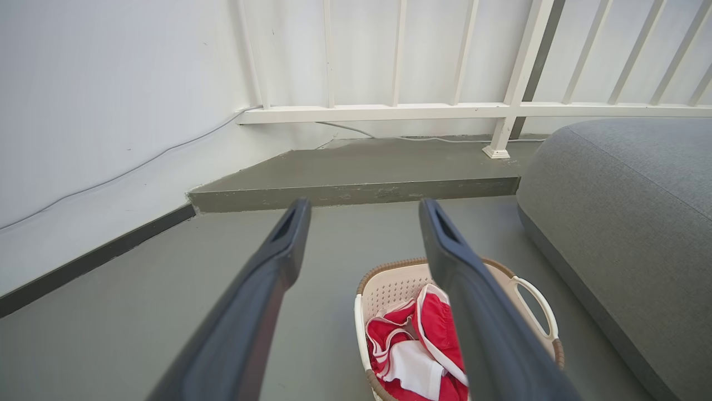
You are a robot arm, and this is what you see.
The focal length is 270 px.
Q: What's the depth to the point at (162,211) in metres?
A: approx. 0.740 metres
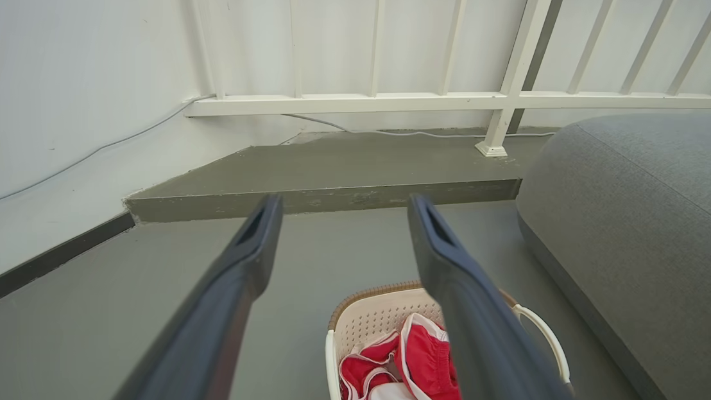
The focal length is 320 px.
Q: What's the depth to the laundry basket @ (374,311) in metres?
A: approx. 0.492 metres
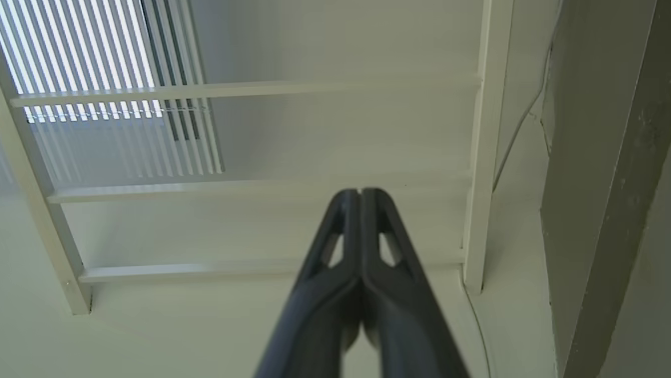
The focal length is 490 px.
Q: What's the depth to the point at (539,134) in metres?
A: approx. 1.132 metres
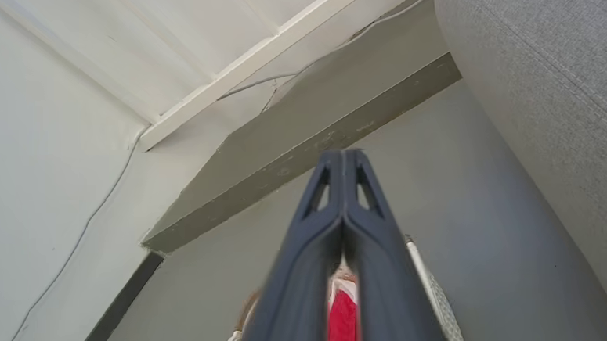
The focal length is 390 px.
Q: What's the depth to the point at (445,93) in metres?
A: approx. 0.754 metres
